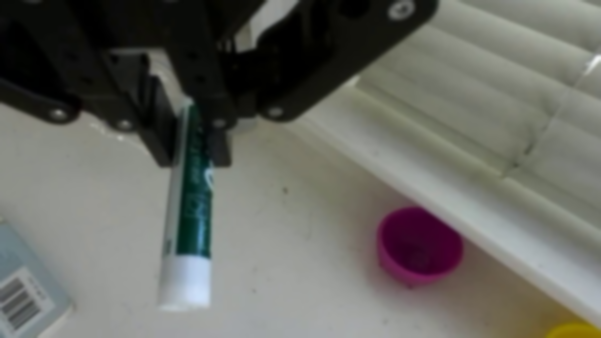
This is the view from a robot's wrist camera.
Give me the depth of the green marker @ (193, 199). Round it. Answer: About 6 inches.
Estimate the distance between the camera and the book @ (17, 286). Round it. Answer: About 12 inches.
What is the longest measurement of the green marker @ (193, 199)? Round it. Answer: About 3 inches.
